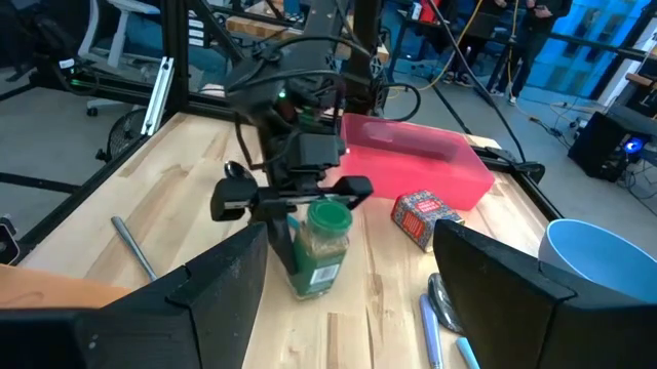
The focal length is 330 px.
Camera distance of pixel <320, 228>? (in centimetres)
30.7 centimetres.

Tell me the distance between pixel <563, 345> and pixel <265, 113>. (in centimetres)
I'd say 32.3 centimetres.

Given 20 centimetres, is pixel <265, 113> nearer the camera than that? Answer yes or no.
No.

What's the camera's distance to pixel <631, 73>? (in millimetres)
I'd estimate 3087 millimetres.

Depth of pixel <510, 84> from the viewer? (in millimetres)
Its depth is about 4040 millimetres.

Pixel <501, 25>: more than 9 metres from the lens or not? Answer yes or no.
No.

